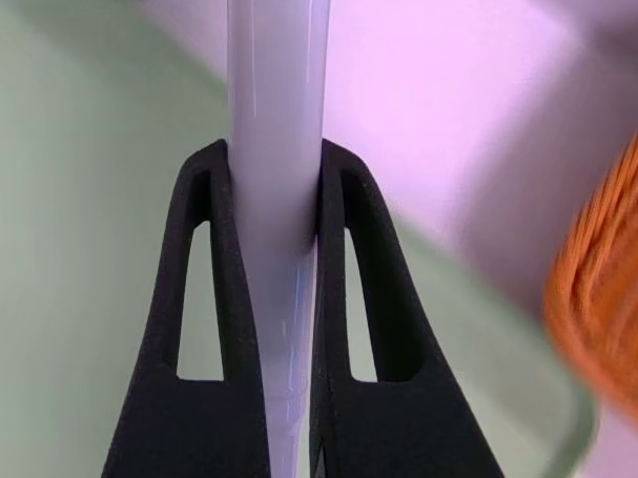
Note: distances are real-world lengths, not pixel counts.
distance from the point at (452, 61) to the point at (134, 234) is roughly 8.0 inches
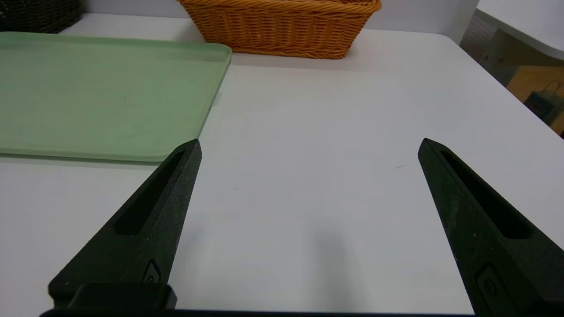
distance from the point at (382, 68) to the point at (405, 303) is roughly 13.9 inches
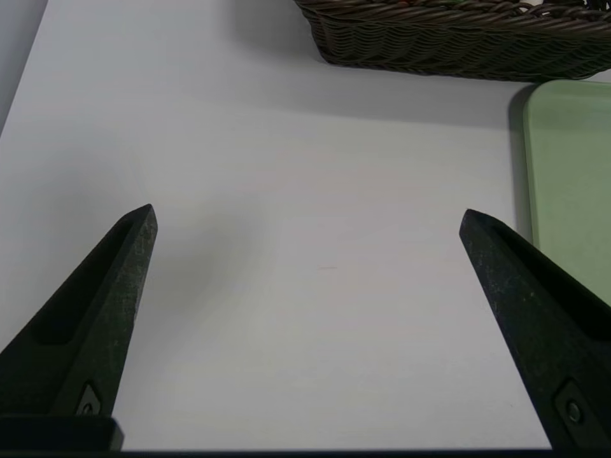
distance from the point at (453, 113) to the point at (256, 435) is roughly 11.5 inches
